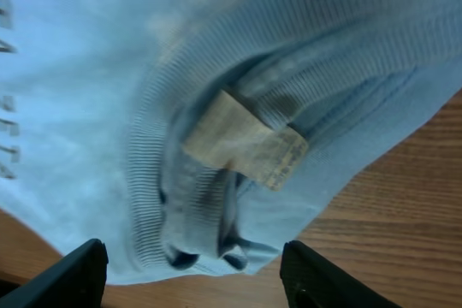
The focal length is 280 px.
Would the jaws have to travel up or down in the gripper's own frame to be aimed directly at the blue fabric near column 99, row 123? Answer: You'd move up.
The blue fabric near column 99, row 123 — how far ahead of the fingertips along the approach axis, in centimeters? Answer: Still 5.9 cm.
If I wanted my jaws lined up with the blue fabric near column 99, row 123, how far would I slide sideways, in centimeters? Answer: Roughly 4.7 cm to the left.
